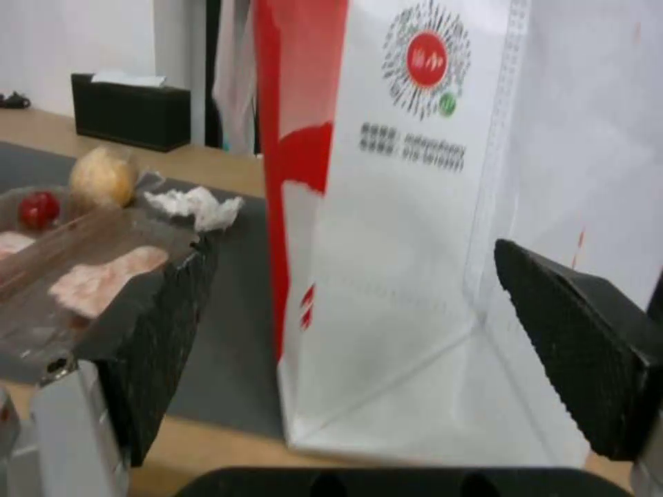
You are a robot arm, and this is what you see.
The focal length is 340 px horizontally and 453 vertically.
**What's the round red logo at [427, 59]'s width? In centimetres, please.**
Around 2.0 cm, I'd say.

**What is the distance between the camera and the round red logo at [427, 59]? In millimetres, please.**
Estimated at 172 mm.

